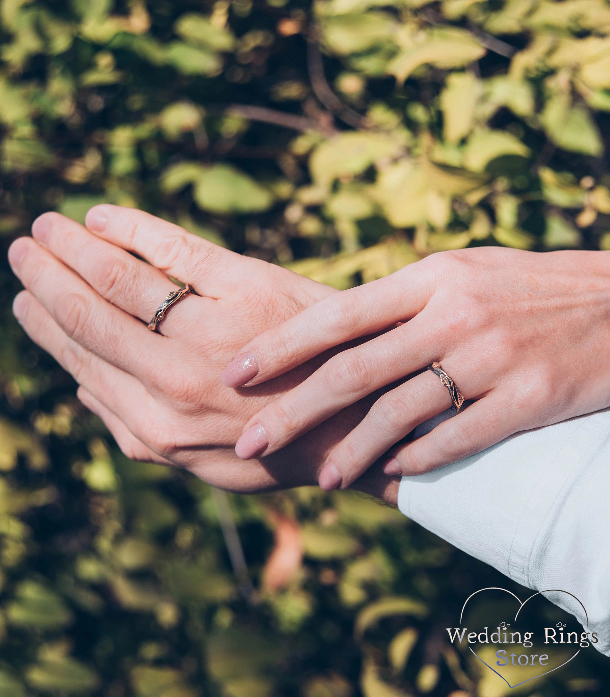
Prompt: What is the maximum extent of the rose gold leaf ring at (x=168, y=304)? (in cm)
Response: approximately 2.1 cm

